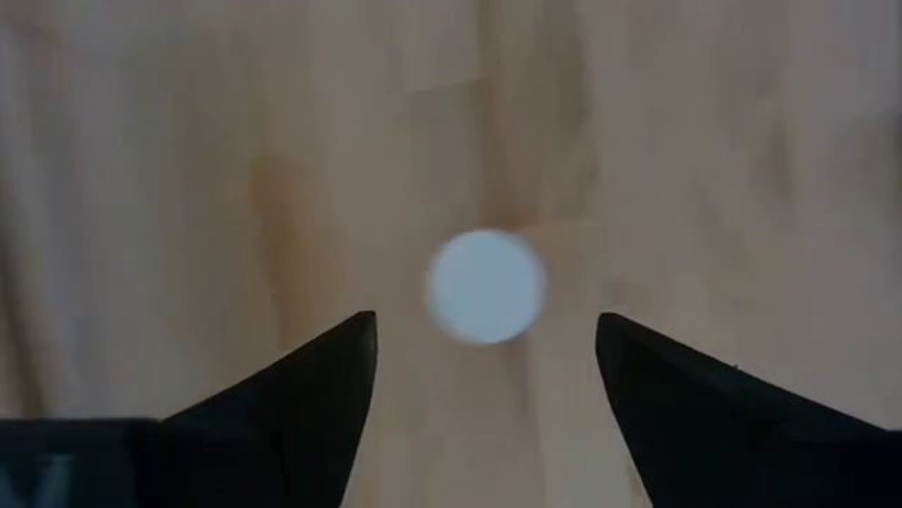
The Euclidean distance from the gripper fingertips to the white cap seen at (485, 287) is 69 millimeters.
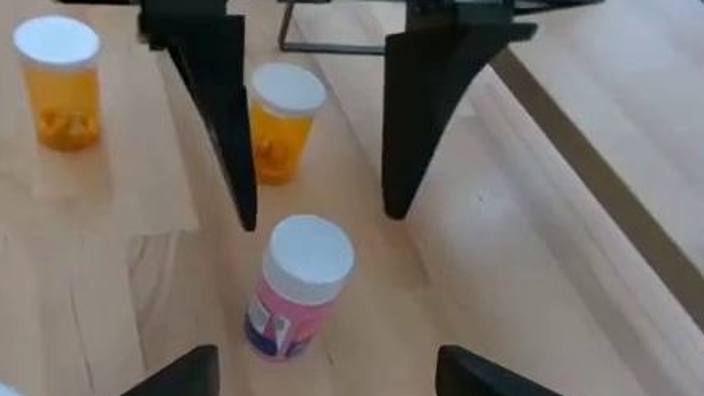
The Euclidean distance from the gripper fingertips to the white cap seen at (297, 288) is 114 millimeters.
